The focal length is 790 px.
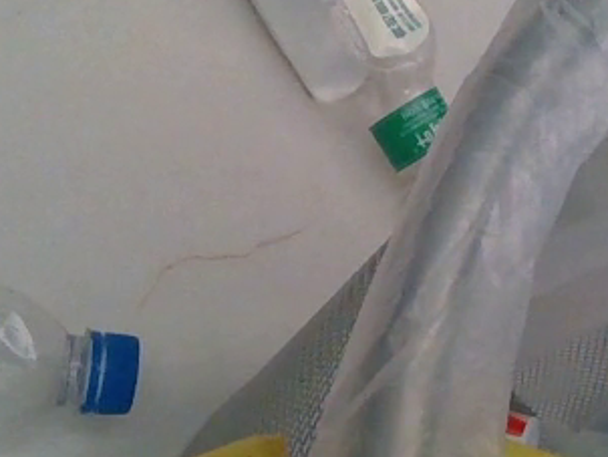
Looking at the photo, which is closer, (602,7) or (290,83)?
(602,7)

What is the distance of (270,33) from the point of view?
0.423 meters

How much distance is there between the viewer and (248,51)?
0.415m

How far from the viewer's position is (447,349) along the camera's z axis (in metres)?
0.075

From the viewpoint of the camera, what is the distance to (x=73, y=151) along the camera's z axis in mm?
364

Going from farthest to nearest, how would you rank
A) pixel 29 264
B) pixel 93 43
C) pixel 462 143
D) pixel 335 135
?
pixel 335 135, pixel 93 43, pixel 29 264, pixel 462 143

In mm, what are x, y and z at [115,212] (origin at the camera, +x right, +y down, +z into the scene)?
(-84, -8, 362)

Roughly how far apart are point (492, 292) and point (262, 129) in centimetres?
33.1

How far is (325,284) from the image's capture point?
385mm

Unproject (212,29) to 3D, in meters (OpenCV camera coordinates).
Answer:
(-0.047, -0.104, 0.412)

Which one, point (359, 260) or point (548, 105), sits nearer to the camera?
point (548, 105)

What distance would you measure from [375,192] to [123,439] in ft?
0.565

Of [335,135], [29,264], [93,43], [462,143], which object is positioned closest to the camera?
[462,143]

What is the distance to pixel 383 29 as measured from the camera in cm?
38.1

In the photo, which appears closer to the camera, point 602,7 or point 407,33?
point 602,7

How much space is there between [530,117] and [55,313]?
285 millimetres

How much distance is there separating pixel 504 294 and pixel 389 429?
0.019m

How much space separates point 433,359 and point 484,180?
21 millimetres

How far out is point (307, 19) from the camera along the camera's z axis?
389mm

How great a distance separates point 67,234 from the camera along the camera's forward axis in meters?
0.351

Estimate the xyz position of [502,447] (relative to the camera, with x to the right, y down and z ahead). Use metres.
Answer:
(0.018, 0.020, 0.073)

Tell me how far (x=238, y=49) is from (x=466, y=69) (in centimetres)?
14.1

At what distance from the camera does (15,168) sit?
353 mm
